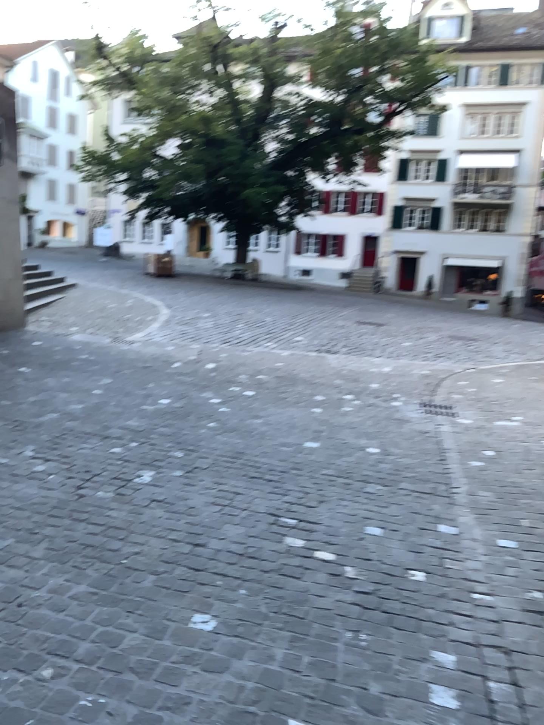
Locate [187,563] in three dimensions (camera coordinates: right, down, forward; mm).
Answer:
(-372, 926, 2699)

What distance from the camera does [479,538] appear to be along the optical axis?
3.29 meters

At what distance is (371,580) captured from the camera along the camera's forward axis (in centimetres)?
273

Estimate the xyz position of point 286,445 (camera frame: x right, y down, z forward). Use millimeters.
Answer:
(113, 667, 4508)

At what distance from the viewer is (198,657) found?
6.85 ft

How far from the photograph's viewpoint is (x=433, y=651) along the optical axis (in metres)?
2.27

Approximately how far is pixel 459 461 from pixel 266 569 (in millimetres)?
2336

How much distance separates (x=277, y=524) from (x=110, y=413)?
7.03 ft

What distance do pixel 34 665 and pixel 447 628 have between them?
154 centimetres

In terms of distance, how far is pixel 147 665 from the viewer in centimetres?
202

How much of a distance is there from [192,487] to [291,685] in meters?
1.73

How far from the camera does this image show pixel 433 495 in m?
3.85

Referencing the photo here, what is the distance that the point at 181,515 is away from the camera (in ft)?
10.5

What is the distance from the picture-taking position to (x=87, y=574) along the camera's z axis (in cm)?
254

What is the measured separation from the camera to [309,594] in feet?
8.40

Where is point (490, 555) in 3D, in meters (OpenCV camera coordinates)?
(1.11, 1.02, 3.10)

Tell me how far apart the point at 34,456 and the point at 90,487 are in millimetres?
659
